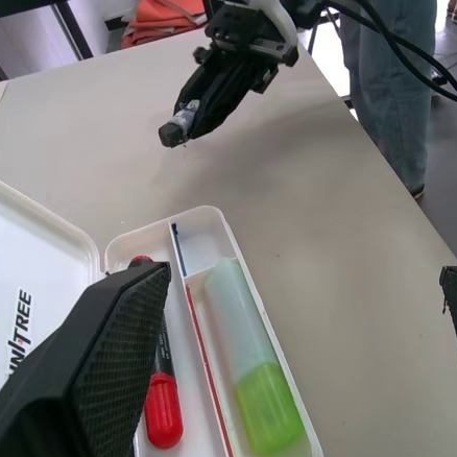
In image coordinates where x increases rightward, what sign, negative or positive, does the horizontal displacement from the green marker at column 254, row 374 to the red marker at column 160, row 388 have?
negative
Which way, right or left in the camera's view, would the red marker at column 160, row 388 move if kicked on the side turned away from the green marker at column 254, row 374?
right
